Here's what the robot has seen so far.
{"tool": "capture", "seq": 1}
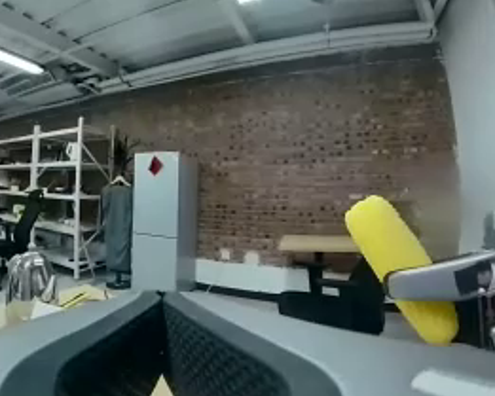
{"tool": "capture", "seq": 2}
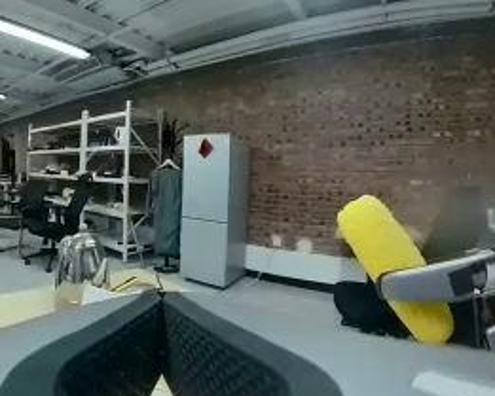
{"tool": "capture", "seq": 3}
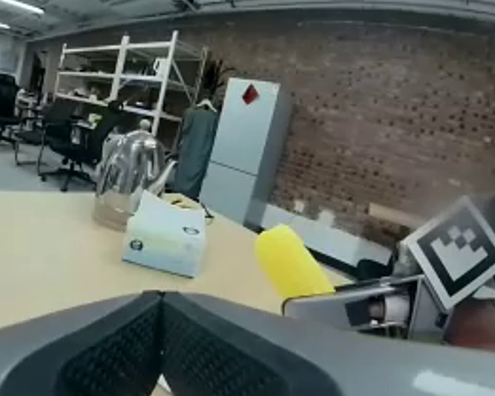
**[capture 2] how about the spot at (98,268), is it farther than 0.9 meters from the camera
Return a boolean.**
False

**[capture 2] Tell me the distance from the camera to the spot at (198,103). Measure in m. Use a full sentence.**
The camera is separated from the spot at (198,103) by 3.4 meters.

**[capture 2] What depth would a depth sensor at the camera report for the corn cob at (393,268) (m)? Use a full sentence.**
The estimated depth of the corn cob at (393,268) from the camera is 0.3 meters.

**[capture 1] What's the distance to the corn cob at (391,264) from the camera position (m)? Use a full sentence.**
The range from the camera to the corn cob at (391,264) is 0.3 meters.

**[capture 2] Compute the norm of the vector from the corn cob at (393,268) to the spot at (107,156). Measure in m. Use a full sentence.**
distance from the corn cob at (393,268) to the spot at (107,156) is roughly 4.2 meters

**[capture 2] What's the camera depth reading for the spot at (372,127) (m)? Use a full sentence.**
The spot at (372,127) has a depth from the camera of 2.7 meters.

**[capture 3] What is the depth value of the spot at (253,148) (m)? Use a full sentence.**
From where the picture was taken, the spot at (253,148) is about 2.6 meters away.

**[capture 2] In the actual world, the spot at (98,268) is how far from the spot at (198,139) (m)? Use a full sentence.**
The distance separating the spot at (98,268) and the spot at (198,139) is roughly 2.2 meters.

